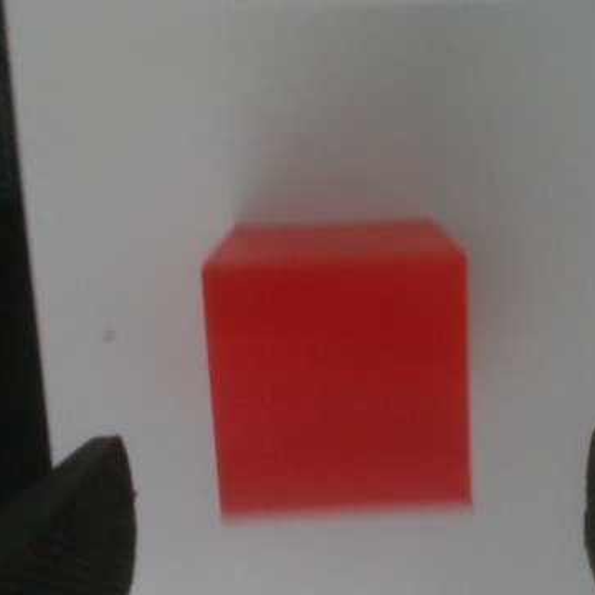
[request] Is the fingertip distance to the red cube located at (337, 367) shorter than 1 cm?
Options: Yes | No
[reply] No
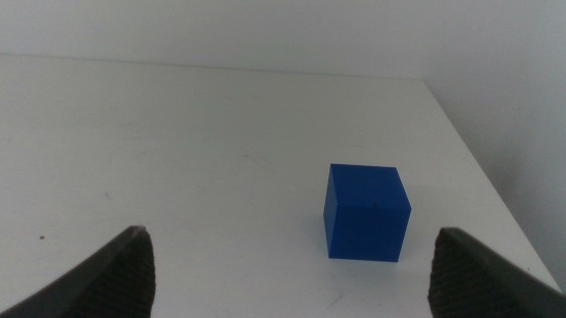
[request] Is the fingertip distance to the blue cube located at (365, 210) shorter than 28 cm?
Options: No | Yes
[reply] Yes
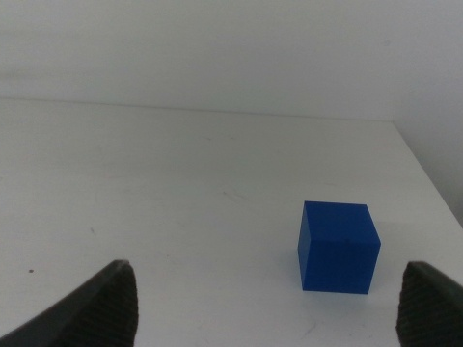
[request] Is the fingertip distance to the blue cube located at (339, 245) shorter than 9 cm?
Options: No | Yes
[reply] No
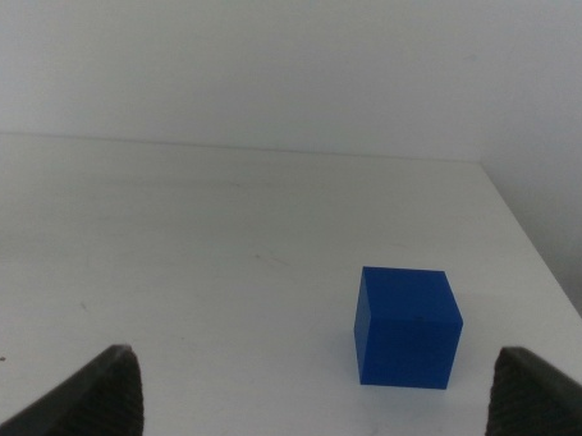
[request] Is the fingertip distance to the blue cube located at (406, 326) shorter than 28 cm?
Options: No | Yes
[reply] Yes
